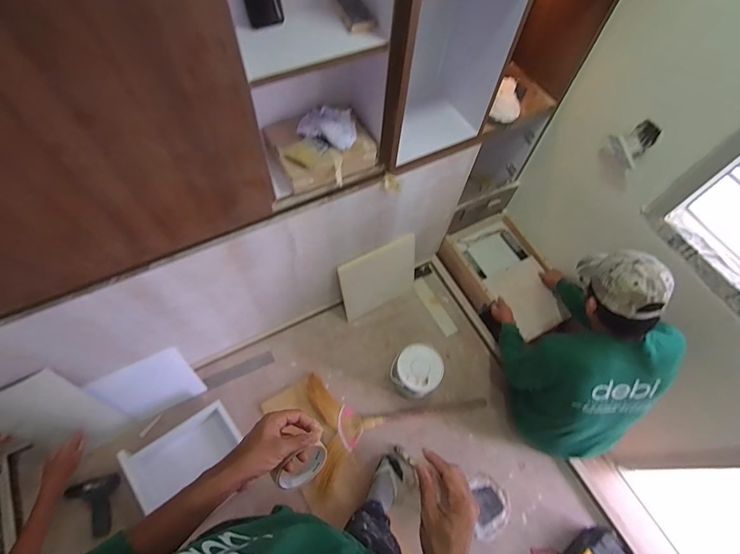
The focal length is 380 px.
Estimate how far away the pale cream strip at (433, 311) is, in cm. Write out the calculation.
Edge pixels: (416, 279), (453, 334)
True size: about 31.5 cm
Size in the image = sqrt((453 - 416)^2 + (334 - 279)^2) = 66 px
Distance = focal length * true size / size in the image = 380 * 31.5 / 66 = 181.4 cm
